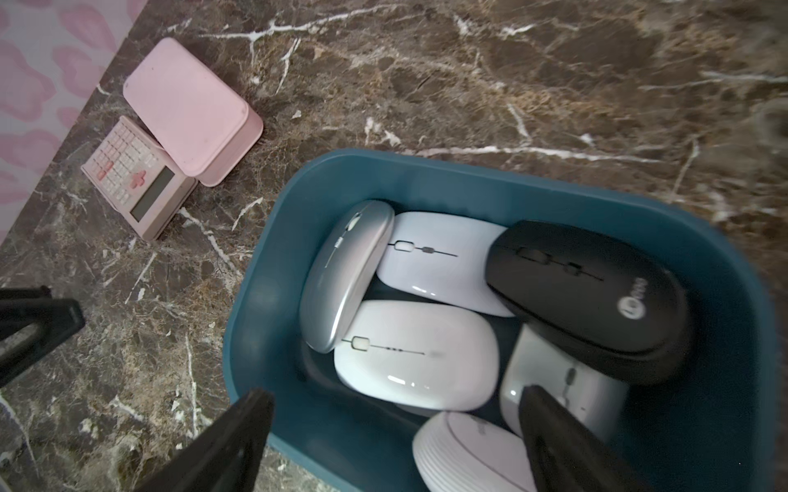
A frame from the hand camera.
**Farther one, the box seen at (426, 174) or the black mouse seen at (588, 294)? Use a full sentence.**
Depth comparison of the box seen at (426, 174) and the black mouse seen at (588, 294): the farther is the box.

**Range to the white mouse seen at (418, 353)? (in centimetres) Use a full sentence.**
In this image, the depth of the white mouse seen at (418, 353) is roughly 16.7 cm.

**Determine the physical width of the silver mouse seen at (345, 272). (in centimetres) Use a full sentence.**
Width-wise, the silver mouse seen at (345, 272) comes in at 4.5 cm.

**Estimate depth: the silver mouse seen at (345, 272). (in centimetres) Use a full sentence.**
The z-distance from the camera to the silver mouse seen at (345, 272) is 19.0 cm.

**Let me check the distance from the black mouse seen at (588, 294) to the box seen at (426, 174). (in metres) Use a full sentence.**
The segment joining the black mouse seen at (588, 294) and the box seen at (426, 174) has a length of 0.106 m.

